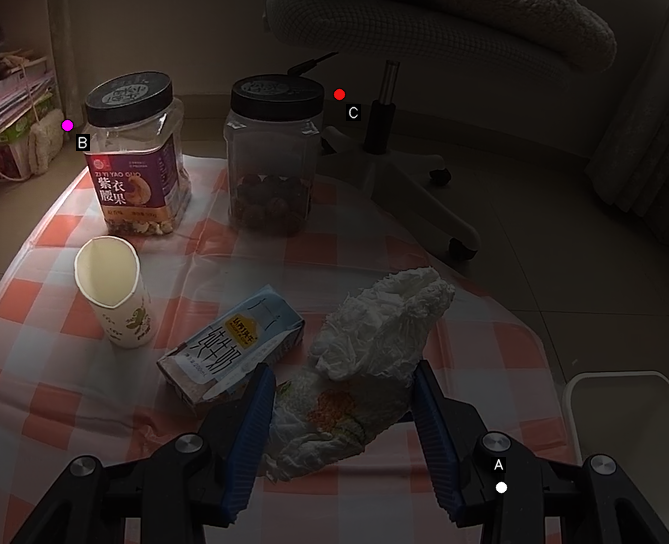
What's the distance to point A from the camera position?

5.9 cm

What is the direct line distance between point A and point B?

147.2 cm

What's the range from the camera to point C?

116.5 cm

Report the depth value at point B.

99.0 cm

